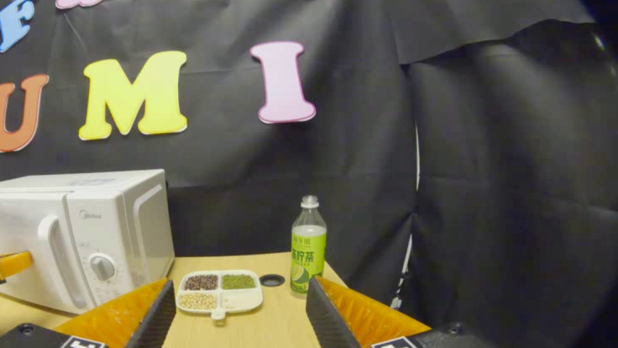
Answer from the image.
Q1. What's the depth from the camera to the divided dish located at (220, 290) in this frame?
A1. 45.6 cm

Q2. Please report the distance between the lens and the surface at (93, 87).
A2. 56.3 cm

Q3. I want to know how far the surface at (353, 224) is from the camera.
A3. 82.2 cm

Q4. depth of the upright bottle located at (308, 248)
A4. 45.3 cm

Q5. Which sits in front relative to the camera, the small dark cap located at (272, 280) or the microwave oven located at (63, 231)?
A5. the microwave oven

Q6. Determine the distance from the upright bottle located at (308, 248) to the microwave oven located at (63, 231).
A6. 39.8 cm

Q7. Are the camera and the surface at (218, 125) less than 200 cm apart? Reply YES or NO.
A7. YES

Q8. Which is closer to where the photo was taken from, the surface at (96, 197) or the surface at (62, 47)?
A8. the surface at (96, 197)

